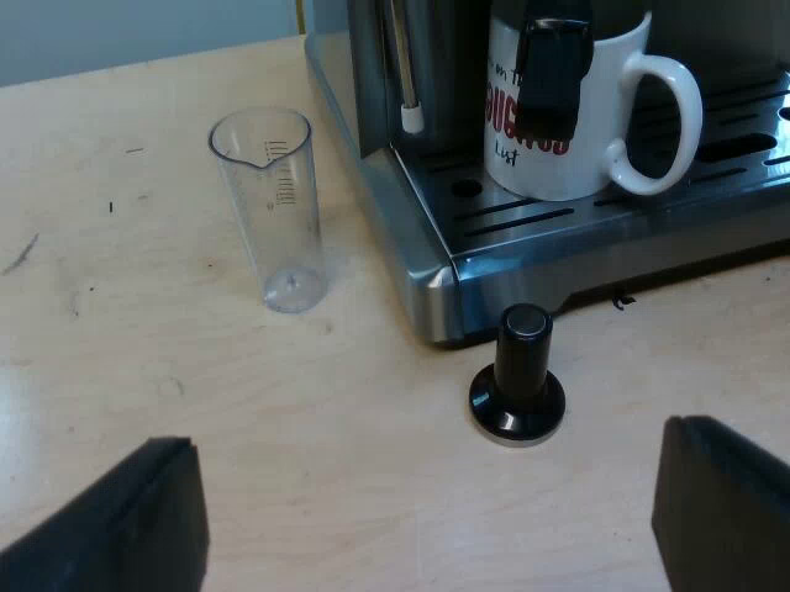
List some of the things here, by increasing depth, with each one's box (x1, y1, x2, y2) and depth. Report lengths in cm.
- black coffee tamper: [469, 305, 565, 446]; 37.3 cm
- white mug: [485, 12, 704, 201]; 40.6 cm
- clear plastic measuring cup: [209, 107, 327, 313]; 41.0 cm
- silver espresso machine: [306, 0, 790, 344]; 42.2 cm

